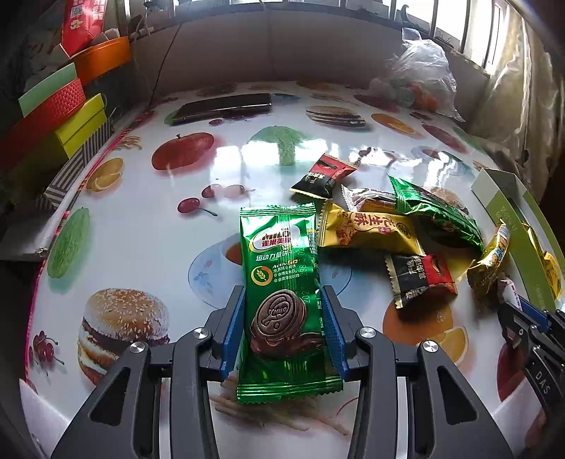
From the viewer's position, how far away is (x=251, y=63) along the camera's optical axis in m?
0.39

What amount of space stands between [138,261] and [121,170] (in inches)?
6.27

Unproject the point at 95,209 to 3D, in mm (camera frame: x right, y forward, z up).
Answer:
(-207, 176, 32)

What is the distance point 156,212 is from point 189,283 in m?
0.08

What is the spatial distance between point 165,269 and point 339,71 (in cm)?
55.8

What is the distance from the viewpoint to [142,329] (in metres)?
0.11

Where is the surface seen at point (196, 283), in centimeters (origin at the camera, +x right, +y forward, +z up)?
(-5.6, 13.6, -3.1)

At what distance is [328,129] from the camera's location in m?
0.26

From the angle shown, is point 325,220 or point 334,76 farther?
point 334,76

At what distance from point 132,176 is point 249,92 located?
287mm

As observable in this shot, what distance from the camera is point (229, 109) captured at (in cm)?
28.4

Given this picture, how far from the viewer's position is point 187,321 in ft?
0.40

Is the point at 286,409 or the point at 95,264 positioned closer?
the point at 286,409

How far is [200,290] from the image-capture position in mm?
133

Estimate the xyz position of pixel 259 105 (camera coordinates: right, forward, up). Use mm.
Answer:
(-34, 287, 201)

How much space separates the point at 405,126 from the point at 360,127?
10.7 cm

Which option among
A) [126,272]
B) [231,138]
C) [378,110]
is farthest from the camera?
[378,110]

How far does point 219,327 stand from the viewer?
0.263ft

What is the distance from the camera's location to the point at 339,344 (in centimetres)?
7.3

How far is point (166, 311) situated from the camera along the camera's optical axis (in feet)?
0.40

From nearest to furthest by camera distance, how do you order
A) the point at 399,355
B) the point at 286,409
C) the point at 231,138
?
the point at 399,355 → the point at 286,409 → the point at 231,138

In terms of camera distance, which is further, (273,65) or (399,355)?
(273,65)

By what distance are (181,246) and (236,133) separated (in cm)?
16.8
